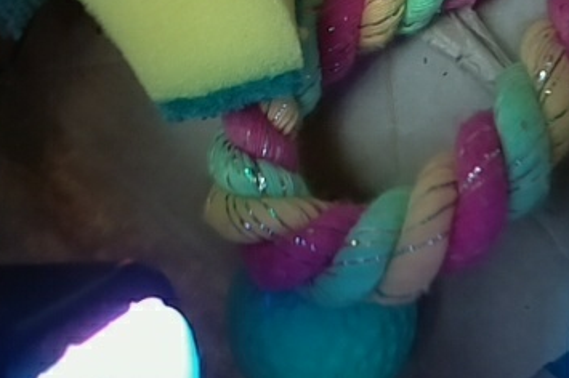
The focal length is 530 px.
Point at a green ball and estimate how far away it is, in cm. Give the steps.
Position in the image: (313, 357)
Edges: (230, 335), (400, 366)
Size in the image = sqrt((400 - 230)^2 + (366 - 335)^2) = 173 px
True size: about 3.4 cm
Distance from the camera = focal length * true size / size in the image = 530 * 3.4 / 173 = 10.4 cm
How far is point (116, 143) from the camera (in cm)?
13.9
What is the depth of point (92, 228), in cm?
13.4
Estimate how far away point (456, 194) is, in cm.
8.7
